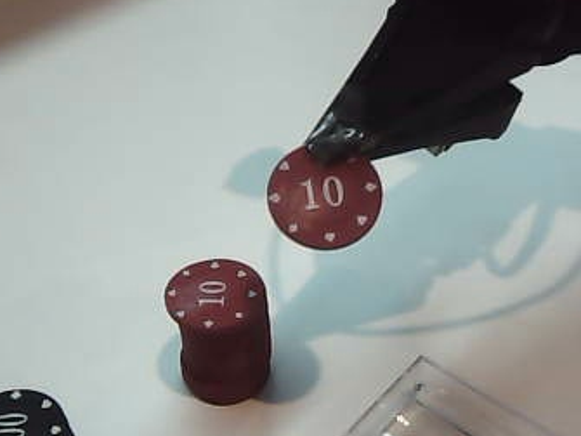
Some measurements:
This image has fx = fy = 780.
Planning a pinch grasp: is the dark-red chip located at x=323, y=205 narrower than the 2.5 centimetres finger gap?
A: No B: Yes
A
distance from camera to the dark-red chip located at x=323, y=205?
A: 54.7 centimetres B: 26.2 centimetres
B
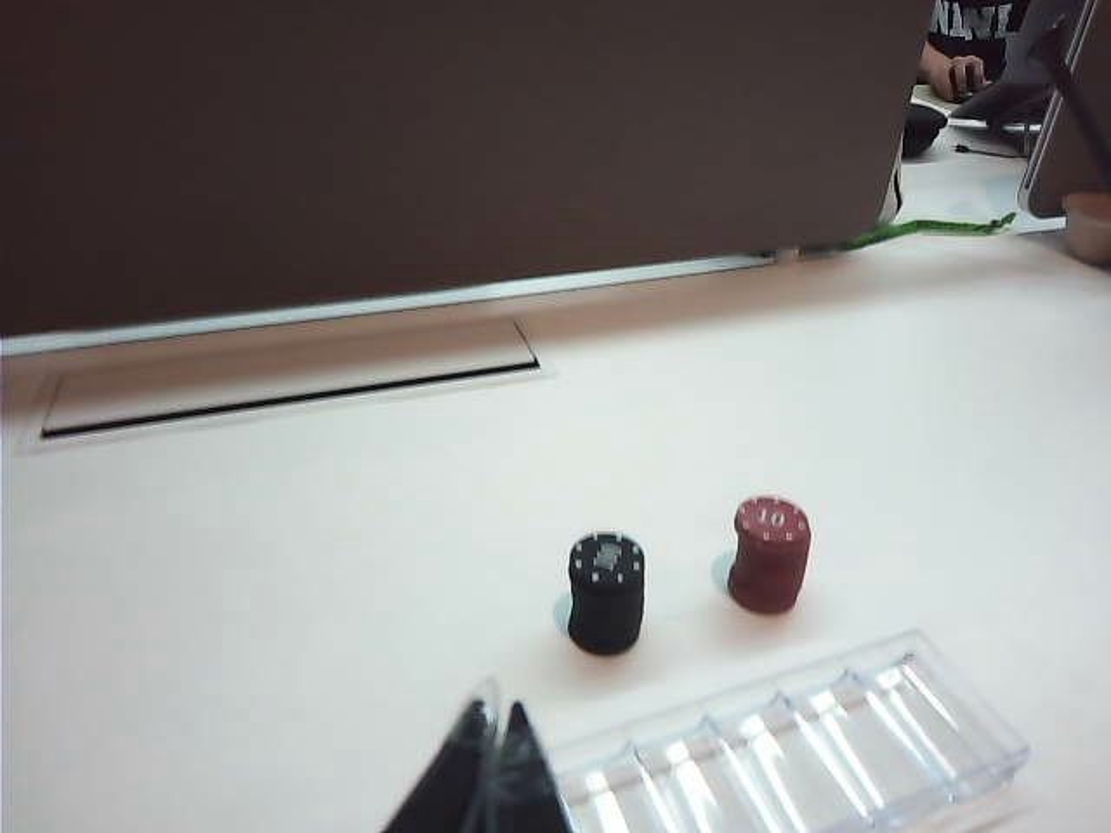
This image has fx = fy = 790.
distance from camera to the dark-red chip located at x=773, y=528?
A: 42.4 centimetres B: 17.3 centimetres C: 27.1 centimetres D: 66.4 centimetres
A
